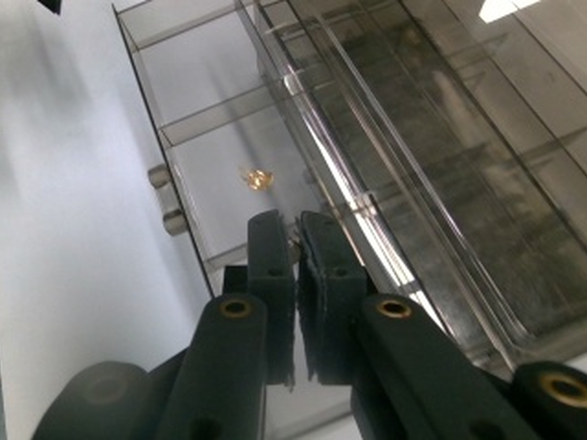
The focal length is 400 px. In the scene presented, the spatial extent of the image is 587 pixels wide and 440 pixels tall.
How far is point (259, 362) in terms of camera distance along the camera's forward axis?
0.058 m

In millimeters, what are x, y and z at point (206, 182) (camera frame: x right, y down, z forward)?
(-60, -26, 270)

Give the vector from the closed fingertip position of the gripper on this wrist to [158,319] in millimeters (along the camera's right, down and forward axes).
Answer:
(-80, 55, 124)

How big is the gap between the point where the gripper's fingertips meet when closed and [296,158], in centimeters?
17.1

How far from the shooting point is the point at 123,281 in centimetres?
24.5

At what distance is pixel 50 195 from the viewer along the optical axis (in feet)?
0.876

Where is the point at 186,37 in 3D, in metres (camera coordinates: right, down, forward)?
(-0.088, -0.149, 0.317)

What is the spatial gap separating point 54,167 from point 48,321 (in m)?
0.112

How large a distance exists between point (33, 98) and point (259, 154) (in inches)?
7.51

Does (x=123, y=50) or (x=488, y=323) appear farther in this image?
(x=123, y=50)

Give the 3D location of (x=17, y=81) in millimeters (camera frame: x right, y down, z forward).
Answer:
(-226, -114, 303)

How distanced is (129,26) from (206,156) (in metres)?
0.148

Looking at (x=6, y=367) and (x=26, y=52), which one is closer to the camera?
(x=6, y=367)

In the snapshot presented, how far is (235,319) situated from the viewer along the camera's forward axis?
0.068m

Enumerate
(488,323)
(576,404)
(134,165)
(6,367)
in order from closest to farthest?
1. (576,404)
2. (488,323)
3. (6,367)
4. (134,165)

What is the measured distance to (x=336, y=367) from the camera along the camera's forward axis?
3.18 inches

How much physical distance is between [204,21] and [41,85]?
143mm

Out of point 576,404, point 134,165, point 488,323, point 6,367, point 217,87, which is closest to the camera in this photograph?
point 576,404

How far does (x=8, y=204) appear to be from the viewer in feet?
0.867

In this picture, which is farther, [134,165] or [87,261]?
[134,165]

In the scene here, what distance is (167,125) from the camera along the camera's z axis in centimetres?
28.4

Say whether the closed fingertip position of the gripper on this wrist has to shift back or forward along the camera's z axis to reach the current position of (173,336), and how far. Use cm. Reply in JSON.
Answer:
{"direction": "forward", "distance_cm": 12.1}

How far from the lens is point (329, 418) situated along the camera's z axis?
0.220m

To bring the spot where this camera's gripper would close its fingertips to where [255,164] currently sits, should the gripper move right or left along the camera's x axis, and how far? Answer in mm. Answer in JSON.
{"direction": "left", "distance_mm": 24}

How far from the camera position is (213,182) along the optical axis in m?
0.270

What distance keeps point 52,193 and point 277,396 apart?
0.675ft

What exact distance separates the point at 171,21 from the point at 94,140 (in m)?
0.123
